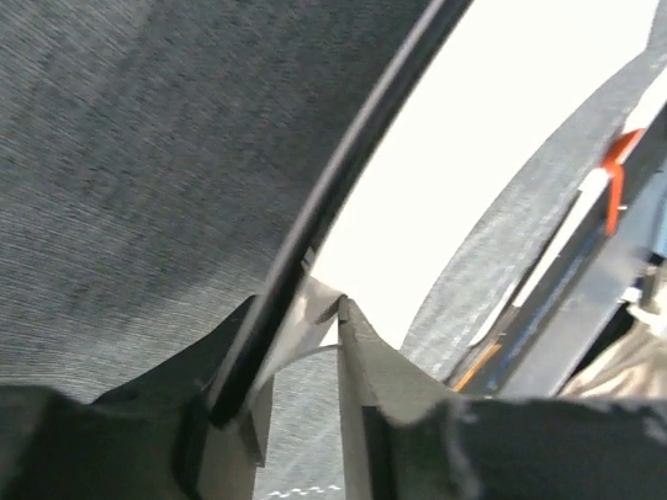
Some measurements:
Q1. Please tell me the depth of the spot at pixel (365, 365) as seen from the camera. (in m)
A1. Approximately 0.089 m.

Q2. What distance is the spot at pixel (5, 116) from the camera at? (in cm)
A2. Estimated at 9.4 cm.

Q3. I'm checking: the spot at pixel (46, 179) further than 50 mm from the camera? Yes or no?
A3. yes

